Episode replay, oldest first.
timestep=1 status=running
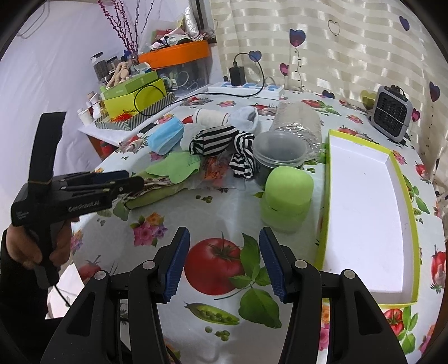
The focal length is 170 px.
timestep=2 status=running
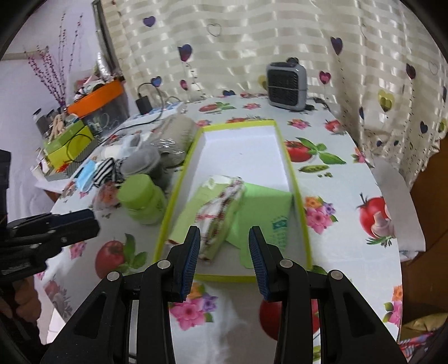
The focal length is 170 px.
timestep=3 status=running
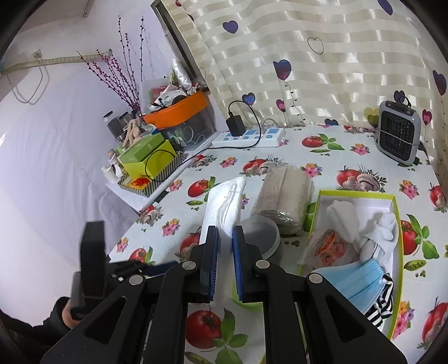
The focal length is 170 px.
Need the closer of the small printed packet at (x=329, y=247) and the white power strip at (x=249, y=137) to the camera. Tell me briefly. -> The small printed packet is closer to the camera.
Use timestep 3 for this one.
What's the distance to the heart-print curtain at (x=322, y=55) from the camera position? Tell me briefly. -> Looks like 11.5 inches.
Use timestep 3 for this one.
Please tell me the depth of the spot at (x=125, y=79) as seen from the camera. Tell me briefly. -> The spot at (x=125, y=79) sits about 29.4 inches away.
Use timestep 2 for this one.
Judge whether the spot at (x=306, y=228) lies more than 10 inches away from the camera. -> No
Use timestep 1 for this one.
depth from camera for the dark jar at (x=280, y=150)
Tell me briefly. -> The camera is 7.7 inches from the dark jar at (x=280, y=150).
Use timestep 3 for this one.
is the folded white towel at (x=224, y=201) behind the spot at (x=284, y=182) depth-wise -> No
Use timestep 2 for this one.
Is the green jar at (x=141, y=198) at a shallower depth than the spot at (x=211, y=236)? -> No
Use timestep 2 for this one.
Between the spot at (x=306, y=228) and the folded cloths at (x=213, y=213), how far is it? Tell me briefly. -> Around 3.8 inches.
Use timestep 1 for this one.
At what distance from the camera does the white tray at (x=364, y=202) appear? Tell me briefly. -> 7.5 inches.
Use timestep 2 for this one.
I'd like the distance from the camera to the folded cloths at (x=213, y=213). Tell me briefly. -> I'd estimate 7.0 inches.
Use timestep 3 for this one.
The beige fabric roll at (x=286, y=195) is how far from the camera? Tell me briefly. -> The depth is 9.9 inches.
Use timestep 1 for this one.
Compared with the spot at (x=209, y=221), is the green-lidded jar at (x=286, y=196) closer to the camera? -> Yes
